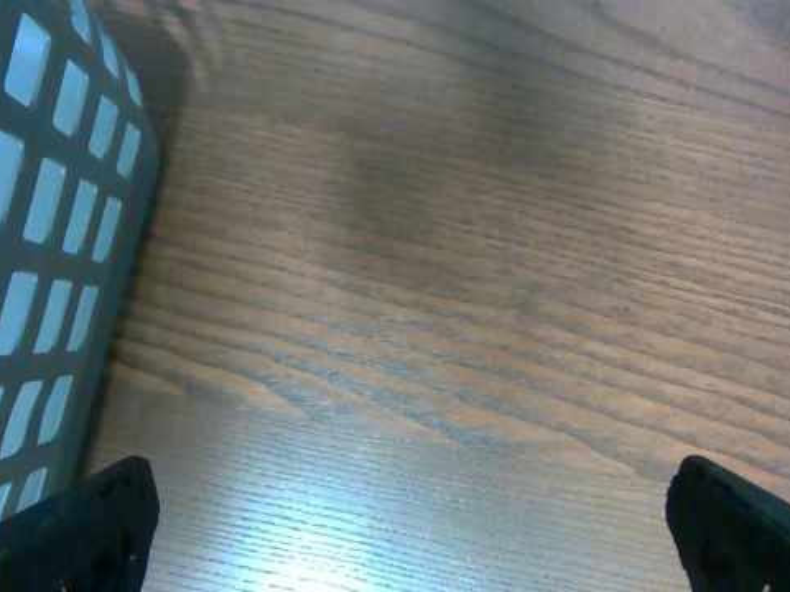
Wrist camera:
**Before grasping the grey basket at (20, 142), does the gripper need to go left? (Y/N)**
Y

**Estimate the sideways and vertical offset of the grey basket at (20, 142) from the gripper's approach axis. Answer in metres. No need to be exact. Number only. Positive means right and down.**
-0.11, -0.05

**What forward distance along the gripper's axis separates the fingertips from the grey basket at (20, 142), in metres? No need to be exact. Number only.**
0.08

